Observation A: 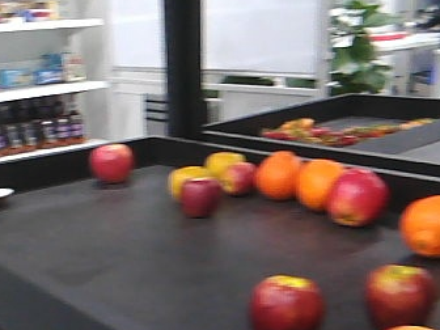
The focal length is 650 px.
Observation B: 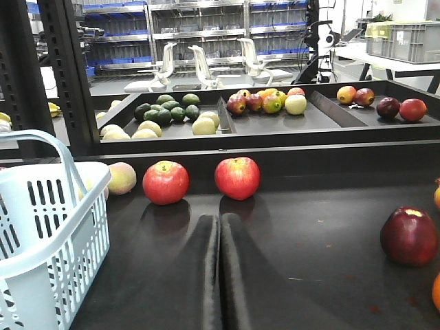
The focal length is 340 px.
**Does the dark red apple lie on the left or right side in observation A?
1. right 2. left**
2

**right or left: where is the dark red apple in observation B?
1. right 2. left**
1

